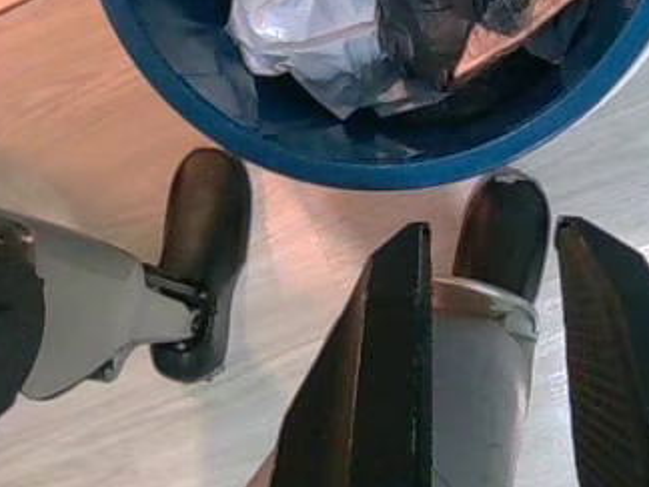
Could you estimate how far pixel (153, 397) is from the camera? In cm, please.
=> About 71.9 cm.
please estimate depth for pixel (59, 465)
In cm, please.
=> Estimated at 75.0 cm.
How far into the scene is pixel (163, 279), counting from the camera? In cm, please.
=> Pixel (163, 279) sits about 57.6 cm away.
